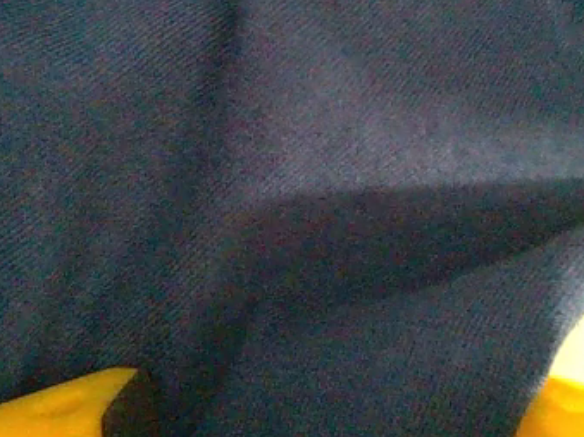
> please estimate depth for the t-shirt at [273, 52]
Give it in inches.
Maybe 4.0 inches.
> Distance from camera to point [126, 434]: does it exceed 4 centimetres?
Yes
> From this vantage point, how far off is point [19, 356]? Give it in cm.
Maybe 9.2 centimetres.
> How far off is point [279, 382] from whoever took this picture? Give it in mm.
Close to 96 millimetres.
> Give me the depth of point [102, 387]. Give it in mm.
Approximately 87 millimetres.
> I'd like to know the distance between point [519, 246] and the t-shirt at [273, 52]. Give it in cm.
Straight line: 4.9 centimetres.
